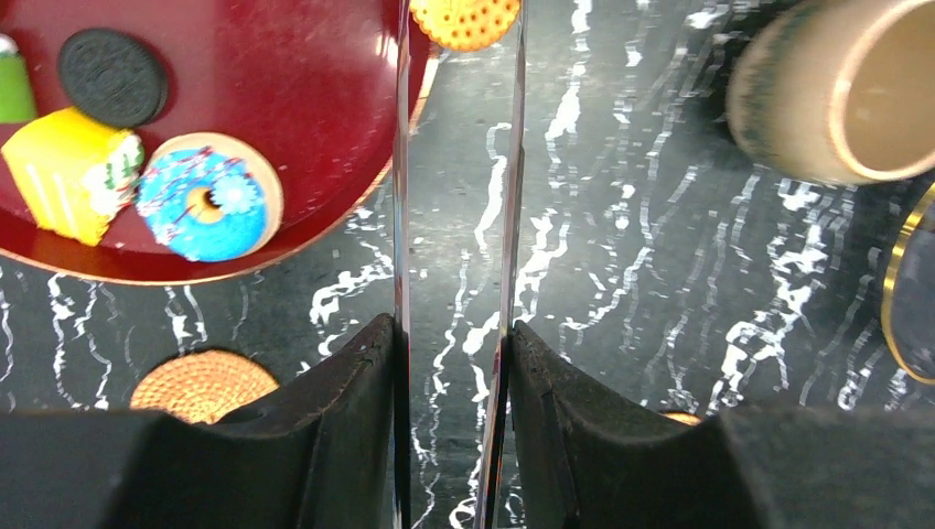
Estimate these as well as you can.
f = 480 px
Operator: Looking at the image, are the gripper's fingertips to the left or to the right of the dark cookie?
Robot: Right.
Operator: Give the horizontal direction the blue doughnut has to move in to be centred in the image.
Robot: Right.
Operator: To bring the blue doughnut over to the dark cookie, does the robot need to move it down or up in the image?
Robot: Up.
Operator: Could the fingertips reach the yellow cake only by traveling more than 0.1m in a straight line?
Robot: Yes.
